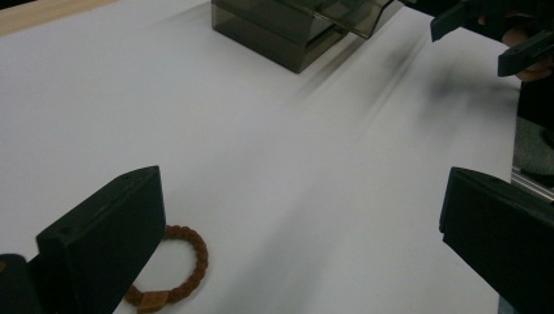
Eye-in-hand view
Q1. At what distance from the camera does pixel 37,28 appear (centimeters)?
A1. 30.9

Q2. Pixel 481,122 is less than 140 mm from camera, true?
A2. no

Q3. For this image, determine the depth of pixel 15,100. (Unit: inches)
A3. 9.7

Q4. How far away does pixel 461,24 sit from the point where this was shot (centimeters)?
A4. 31.5

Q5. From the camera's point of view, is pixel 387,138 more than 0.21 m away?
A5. yes

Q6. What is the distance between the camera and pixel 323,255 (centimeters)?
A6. 20.6

